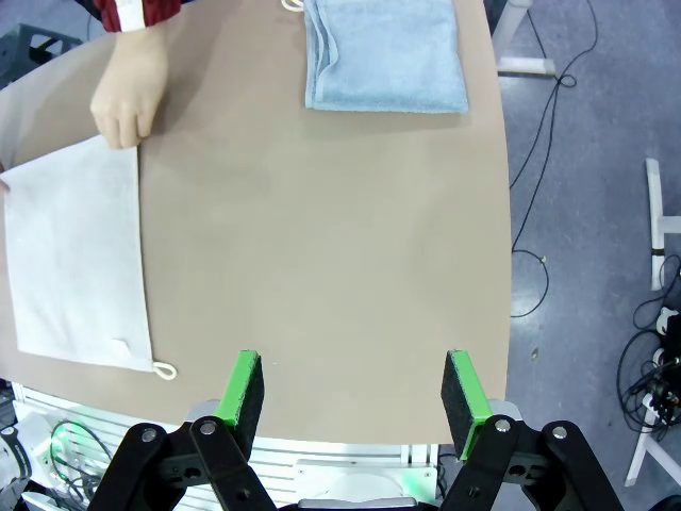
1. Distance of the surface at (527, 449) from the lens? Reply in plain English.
In this image, the depth of the surface at (527, 449) is roughly 8.6cm.
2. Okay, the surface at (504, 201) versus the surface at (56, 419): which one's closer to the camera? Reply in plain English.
The surface at (504, 201) and the surface at (56, 419) differ in depth, and the closer of them is the surface at (504, 201).
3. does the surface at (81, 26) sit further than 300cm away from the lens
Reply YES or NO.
NO
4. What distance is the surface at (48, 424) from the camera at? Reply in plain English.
In camera coordinates, the surface at (48, 424) has a depth of 69.2cm.
